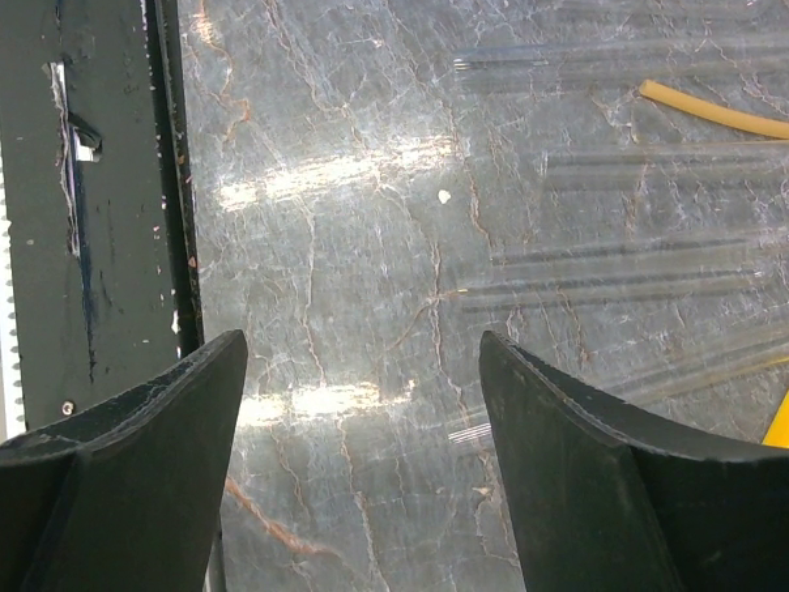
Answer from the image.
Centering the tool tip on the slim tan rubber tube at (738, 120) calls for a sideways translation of 0.19 meters right.
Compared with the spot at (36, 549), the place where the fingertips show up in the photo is higher.
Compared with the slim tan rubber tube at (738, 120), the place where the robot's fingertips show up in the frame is lower.
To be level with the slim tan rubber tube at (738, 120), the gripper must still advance 0.14 meters.
